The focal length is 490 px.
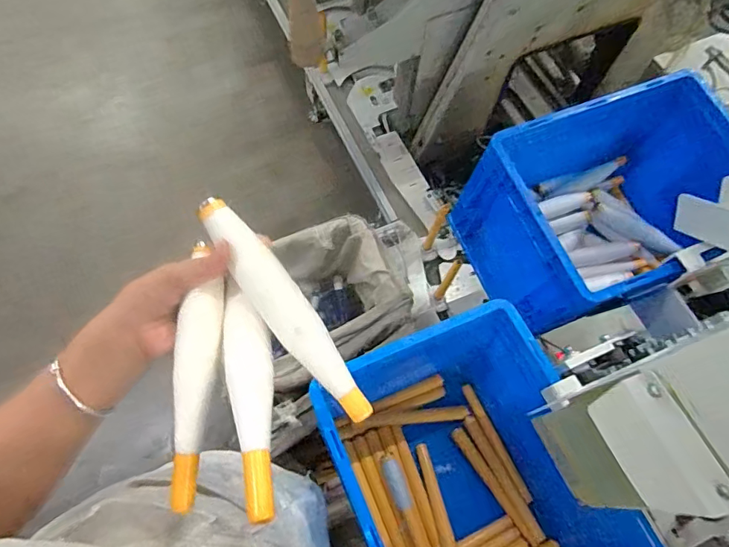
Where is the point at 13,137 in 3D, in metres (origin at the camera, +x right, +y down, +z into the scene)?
(-1.296, -0.501, 1.732)

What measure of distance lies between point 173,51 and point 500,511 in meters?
1.949

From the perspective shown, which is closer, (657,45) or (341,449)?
(341,449)

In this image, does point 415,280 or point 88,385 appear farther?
point 415,280

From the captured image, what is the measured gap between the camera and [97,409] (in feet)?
1.218

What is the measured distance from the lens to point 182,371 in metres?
0.377

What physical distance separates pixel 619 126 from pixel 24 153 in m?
1.872

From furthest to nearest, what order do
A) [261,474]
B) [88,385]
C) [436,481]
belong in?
[436,481] > [88,385] > [261,474]

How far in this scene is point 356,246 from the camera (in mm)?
1211

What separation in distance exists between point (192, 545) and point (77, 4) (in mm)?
2322

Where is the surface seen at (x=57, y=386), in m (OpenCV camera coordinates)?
(-0.239, 0.088, 0.368)

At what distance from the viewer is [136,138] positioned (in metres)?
1.757

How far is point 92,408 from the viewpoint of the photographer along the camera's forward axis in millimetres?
370

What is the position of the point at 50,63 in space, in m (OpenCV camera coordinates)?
(-1.245, -0.830, 1.869)

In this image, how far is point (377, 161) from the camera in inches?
56.74

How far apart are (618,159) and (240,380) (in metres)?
0.900

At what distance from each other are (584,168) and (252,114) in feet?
3.924

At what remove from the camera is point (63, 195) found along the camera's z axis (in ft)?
5.441

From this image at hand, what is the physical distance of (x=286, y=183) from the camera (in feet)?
5.394

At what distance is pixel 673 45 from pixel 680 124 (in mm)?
687

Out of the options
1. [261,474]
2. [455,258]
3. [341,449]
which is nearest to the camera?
[261,474]

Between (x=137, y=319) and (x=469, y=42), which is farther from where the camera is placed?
(x=469, y=42)

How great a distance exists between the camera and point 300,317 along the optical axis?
14.65 inches
